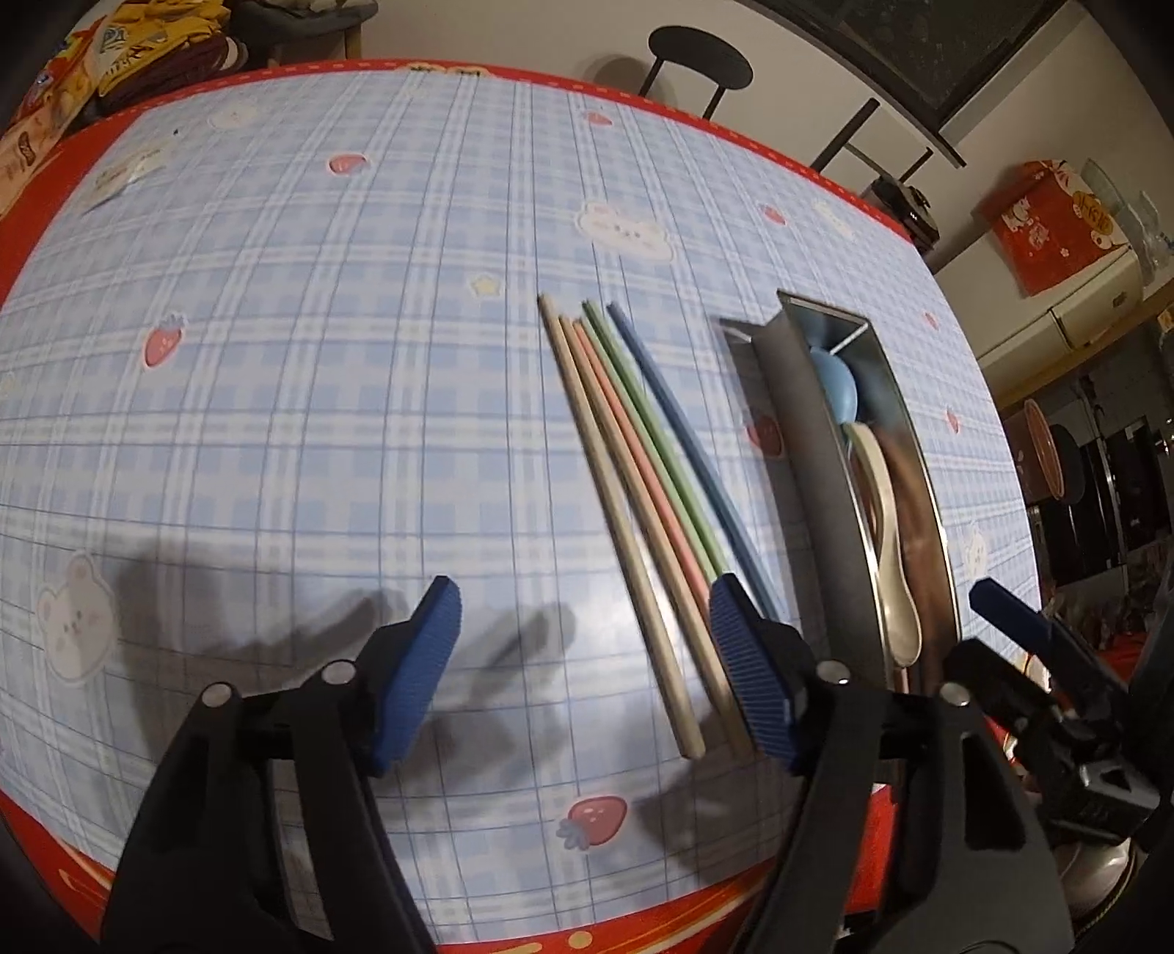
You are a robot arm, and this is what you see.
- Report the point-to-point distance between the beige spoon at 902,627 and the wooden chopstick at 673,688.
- Just about 14.7 cm.
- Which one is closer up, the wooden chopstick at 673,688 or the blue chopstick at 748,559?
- That would be the wooden chopstick.
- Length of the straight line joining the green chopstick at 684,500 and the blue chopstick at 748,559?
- The distance is about 4.3 cm.
